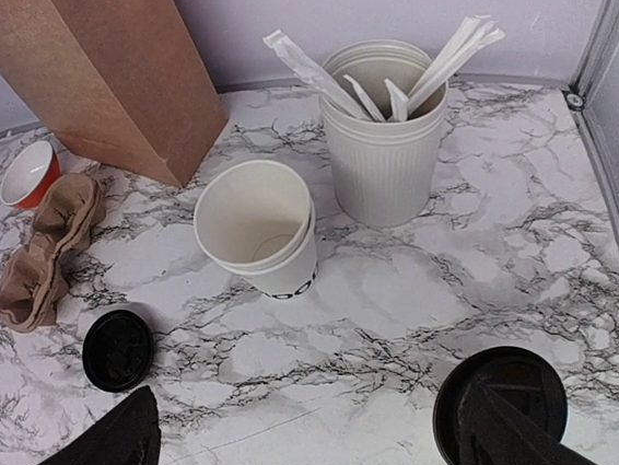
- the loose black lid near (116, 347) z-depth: 0.363 meters.
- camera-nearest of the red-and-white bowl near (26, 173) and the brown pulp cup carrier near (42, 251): The brown pulp cup carrier.
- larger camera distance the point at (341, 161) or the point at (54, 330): The point at (54, 330).
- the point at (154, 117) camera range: 0.364 meters.
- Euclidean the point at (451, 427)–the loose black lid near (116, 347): 0.340 meters.
